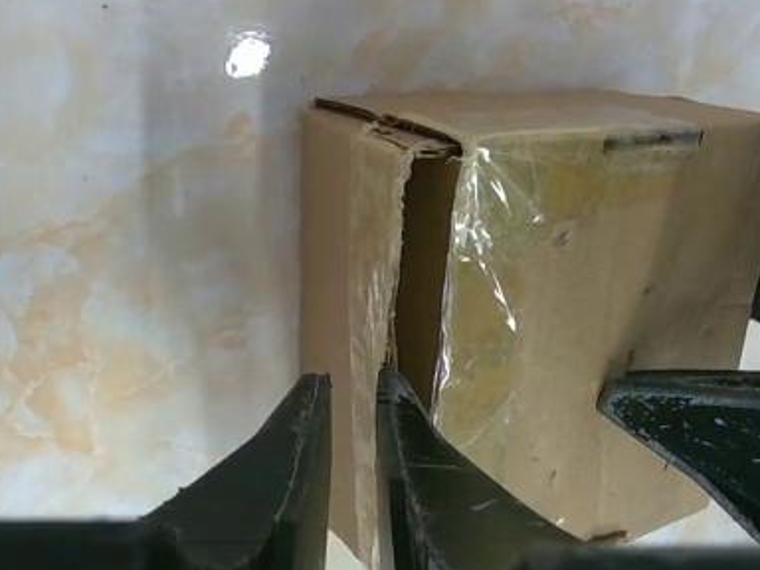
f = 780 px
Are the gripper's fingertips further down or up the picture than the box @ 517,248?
down
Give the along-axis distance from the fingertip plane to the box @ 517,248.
25 mm
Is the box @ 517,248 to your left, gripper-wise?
no
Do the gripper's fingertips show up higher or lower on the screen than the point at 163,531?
higher
